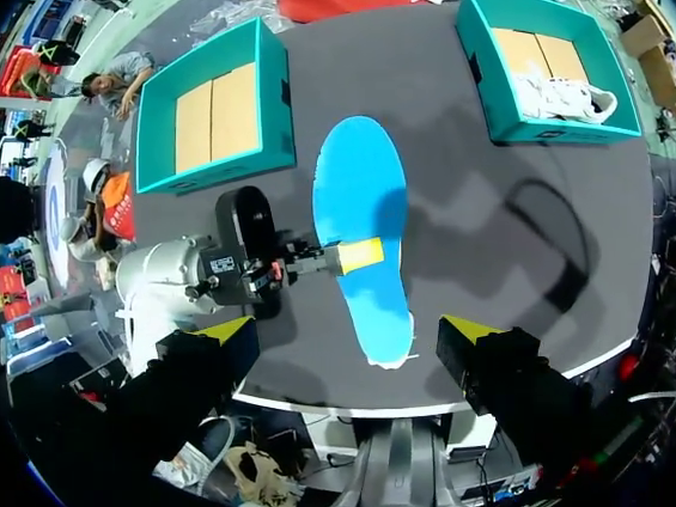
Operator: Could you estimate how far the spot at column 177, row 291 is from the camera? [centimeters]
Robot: about 23.4 cm
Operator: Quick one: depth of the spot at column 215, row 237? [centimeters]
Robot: about 57.2 cm
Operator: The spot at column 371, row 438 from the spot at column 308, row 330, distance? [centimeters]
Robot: about 63.2 cm
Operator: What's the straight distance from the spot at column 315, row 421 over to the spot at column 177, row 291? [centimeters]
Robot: about 97.9 cm
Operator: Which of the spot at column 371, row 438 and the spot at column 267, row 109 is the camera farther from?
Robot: the spot at column 371, row 438
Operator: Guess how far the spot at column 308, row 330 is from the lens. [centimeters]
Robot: about 56.2 cm
